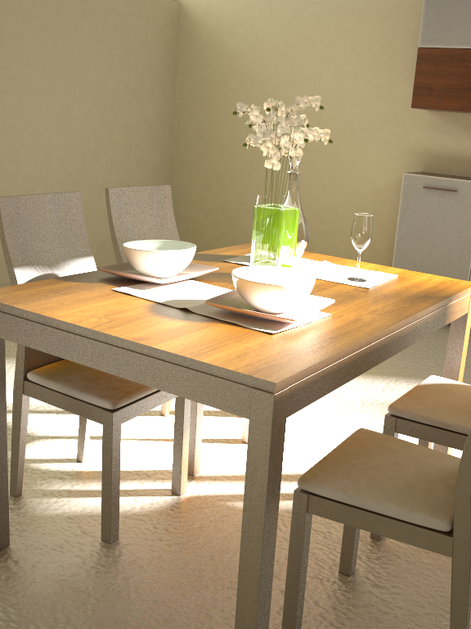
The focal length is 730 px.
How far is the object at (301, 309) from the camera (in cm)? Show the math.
Edge pixels: (205, 302), (322, 309)
True span ≈ 32.8 cm
Span in the image = √((322 − 205)² + (309 − 302)²) = 117 px
Depth = focal length × true span ÷ span in the image = 730 × 32.8 ÷ 117 = 204.6 cm
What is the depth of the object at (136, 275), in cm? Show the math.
Edge pixels: (100, 269), (217, 269)
True span ≈ 37.8 cm
Span in the image = 217 − 100 = 117 px
Depth = focal length × true span ÷ span in the image = 730 × 37.8 ÷ 117 = 235.8 cm
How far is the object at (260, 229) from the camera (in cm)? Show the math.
Edge pixels: (259, 195), (253, 263)
True span ≈ 26.3 cm
Span in the image = √((259 − 253)² + (263 − 195)²) = 68 px
Depth = focal length × true span ÷ span in the image = 730 × 26.3 ÷ 68 = 282.3 cm
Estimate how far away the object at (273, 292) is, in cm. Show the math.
Edge pixels: (231, 278), (314, 282)
True span ≈ 23.2 cm
Span in the image = √((314 − 231)² + (282 − 278)²) = 83 px
Depth = focal length × true span ÷ span in the image = 730 × 23.2 ÷ 83 = 204.0 cm
